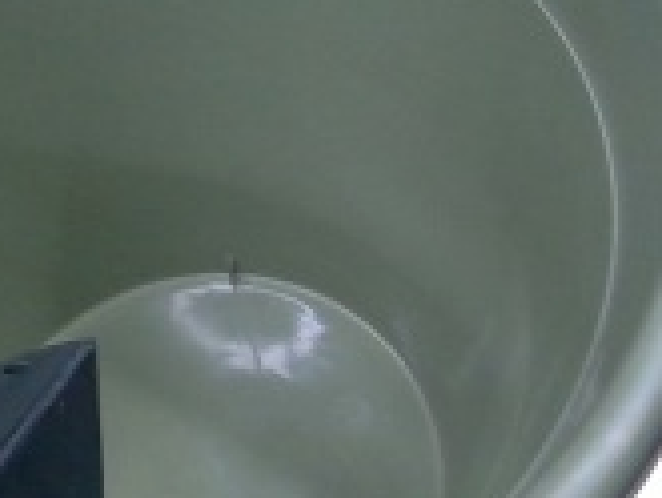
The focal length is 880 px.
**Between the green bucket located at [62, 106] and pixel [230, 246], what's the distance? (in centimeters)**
5.9 cm.

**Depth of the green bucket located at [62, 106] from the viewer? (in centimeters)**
23.3 cm.

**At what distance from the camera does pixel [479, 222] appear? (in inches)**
8.3 in.

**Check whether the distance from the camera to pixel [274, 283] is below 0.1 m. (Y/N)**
N.

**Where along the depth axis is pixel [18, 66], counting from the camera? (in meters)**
0.227 m.

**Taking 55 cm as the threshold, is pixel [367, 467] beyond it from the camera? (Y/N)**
N.

